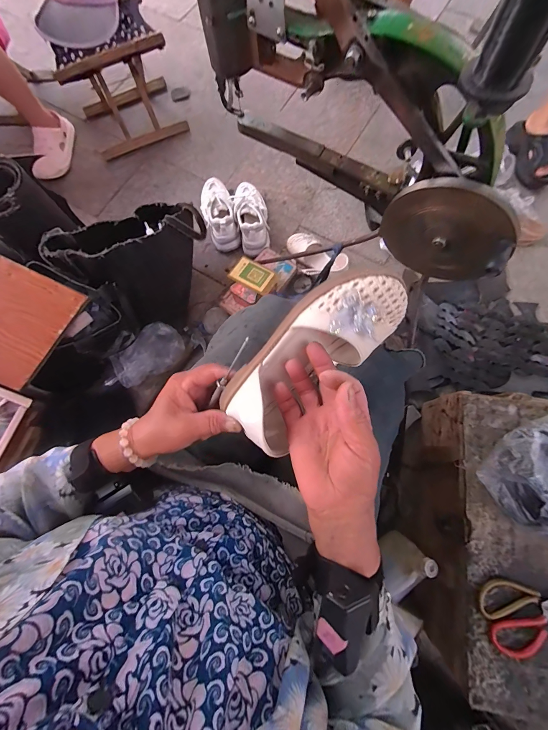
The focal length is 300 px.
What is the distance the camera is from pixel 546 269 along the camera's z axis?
0.829 metres

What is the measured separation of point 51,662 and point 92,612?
0.036 m

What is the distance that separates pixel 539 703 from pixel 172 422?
2.063ft

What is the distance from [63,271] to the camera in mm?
665

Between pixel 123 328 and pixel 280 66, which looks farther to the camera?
pixel 123 328

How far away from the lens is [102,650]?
0.184m

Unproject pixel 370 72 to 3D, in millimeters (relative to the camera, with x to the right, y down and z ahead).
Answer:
(92, -279, 285)

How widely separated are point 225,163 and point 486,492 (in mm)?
1091

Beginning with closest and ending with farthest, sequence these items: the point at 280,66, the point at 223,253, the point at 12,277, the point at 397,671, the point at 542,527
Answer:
1. the point at 397,671
2. the point at 280,66
3. the point at 542,527
4. the point at 12,277
5. the point at 223,253

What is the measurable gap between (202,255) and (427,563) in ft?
2.936

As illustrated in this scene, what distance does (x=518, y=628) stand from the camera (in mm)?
446

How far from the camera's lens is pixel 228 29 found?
320 millimetres

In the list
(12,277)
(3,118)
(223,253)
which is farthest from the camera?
(3,118)

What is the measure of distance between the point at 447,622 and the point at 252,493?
1.437 ft

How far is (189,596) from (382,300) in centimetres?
29.0

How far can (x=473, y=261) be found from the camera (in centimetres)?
40.5

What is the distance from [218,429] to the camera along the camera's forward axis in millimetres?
290

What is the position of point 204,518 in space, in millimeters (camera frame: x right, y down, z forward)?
(-72, 158, 308)

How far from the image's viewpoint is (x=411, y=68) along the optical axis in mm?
284

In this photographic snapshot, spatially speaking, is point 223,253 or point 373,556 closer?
point 373,556

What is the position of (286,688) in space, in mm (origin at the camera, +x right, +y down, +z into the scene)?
(8, 227, 209)

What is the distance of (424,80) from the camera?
293 mm

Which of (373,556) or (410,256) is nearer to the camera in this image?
(373,556)
